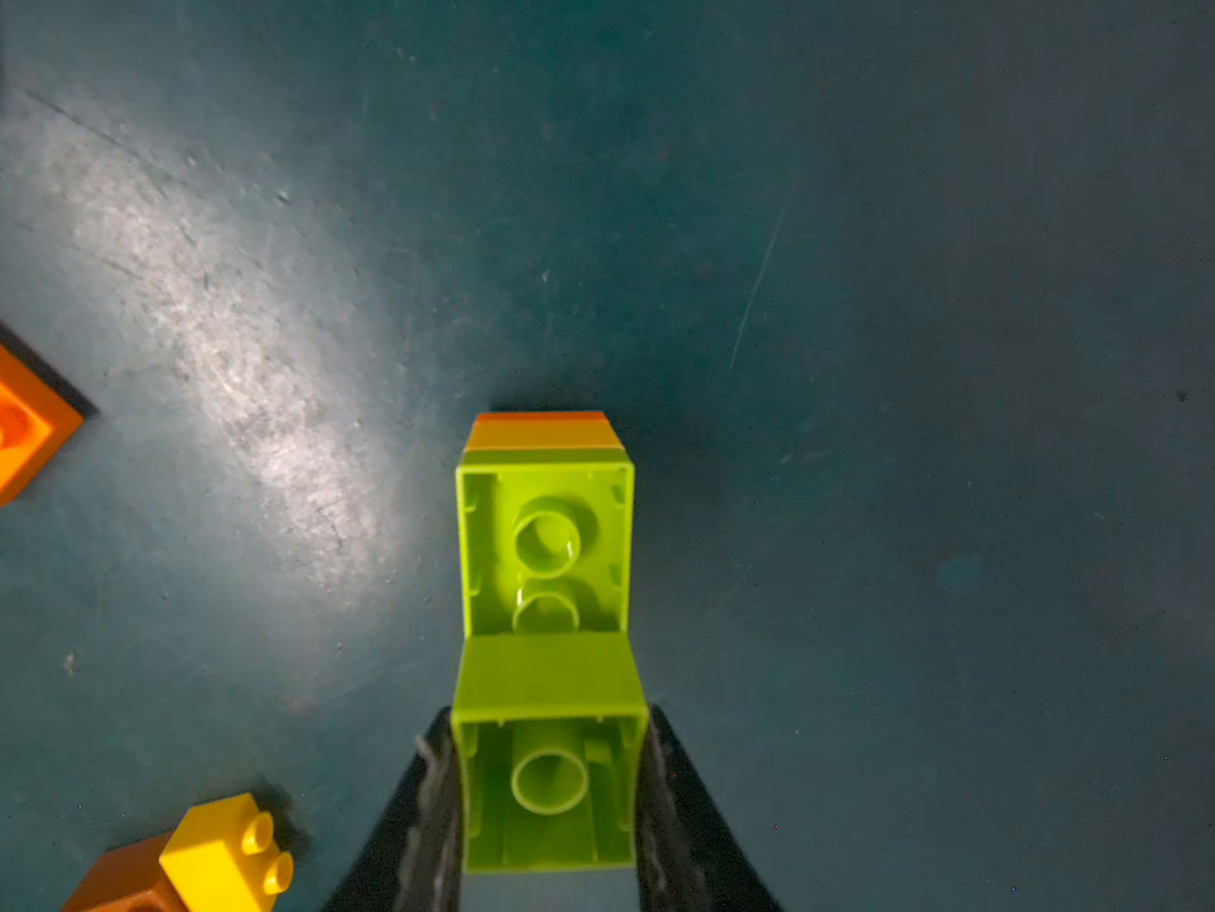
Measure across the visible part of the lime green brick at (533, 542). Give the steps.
True span ~ 3.3 cm
Edges: (460, 543), (630, 541)
Apparent span = sqrt((630 - 460)**2 + (543 - 541)**2) = 170 px
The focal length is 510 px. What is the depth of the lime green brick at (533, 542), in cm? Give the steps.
Distance from the camera = focal length * true span / apparent span = 510 * 3.3 / 170 = 9.9 cm
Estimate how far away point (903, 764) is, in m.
0.171
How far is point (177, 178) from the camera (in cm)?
11.6
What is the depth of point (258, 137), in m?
0.115
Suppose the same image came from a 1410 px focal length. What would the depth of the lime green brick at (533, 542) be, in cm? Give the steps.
Distance from the camera = focal length * true span / apparent span = 1410 * 3.3 / 170 = 27.4 cm
